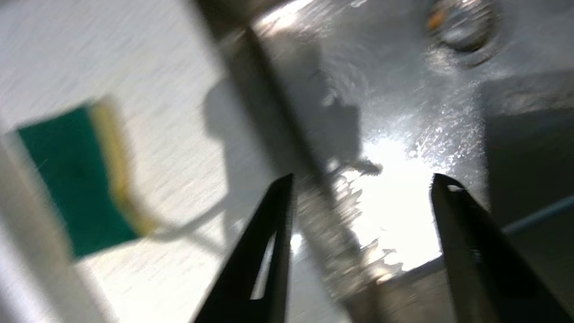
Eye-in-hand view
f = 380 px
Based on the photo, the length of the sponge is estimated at 9.3 cm.
